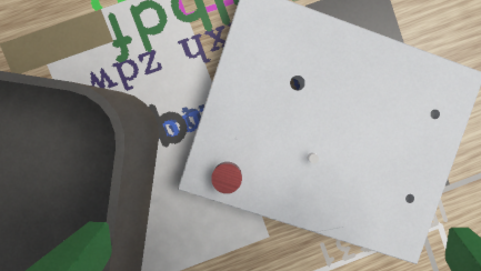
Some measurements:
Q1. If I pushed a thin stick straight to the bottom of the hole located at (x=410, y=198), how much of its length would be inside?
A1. 0.6 cm

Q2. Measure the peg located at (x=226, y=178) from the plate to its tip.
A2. 0.9 cm

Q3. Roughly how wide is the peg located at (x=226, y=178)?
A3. 1.3 cm

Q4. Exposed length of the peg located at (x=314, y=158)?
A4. 0.6 cm

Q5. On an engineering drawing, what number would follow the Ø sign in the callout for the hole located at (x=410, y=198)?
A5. 0.4 cm

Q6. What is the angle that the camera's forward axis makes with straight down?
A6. 2 deg

